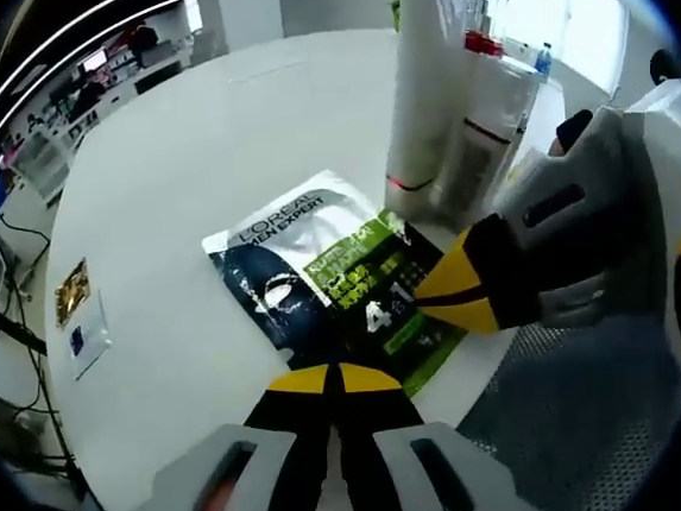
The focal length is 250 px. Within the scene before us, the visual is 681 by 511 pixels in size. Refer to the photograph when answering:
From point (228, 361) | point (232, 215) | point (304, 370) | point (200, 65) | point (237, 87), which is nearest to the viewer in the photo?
point (304, 370)

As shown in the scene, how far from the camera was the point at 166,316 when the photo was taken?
13.6 centimetres

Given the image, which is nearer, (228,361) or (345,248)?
(228,361)

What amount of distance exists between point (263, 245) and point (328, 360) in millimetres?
84

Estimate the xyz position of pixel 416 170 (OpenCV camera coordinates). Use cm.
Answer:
(4.5, -5.0, 13.8)

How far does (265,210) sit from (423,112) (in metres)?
0.13

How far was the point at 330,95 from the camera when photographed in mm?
312

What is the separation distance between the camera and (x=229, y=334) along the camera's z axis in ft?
0.43

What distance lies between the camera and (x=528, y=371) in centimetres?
11.2

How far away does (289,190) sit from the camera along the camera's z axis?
19.6cm

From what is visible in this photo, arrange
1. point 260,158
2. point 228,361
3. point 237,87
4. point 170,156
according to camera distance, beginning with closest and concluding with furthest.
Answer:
point 228,361 < point 260,158 < point 170,156 < point 237,87

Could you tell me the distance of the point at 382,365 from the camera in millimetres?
121

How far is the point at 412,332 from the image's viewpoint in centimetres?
13.0

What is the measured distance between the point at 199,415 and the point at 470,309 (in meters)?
0.15

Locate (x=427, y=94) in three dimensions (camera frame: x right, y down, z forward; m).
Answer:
(0.042, -0.076, 0.097)

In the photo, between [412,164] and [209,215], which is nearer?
[412,164]

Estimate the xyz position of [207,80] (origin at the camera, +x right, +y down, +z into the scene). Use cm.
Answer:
(-33.8, -45.1, 46.2)

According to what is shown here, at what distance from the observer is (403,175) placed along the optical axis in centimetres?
14.3

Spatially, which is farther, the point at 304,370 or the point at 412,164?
the point at 412,164

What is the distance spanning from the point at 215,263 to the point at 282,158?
122 millimetres

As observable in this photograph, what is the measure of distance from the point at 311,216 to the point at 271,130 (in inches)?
6.11

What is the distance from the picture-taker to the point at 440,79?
8.9 centimetres

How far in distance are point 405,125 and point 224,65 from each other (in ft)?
2.58
